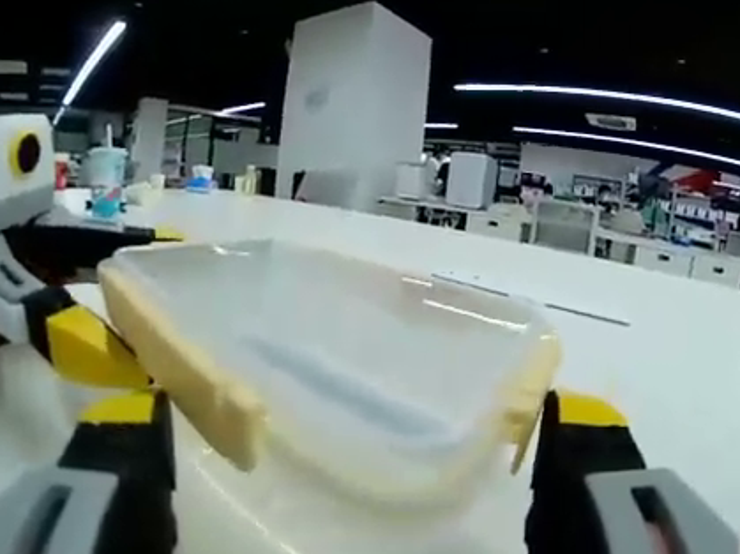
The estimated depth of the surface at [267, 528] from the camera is 11.6 centimetres.
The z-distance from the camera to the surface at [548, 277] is 61.3 centimetres.
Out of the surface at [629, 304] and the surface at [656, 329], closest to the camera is the surface at [656, 329].
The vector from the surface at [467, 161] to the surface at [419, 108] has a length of 139.1 centimetres.
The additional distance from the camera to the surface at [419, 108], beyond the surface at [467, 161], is 102.7 centimetres.
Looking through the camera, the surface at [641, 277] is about 68.7 centimetres away.
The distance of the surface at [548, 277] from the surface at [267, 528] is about 61.7 centimetres.
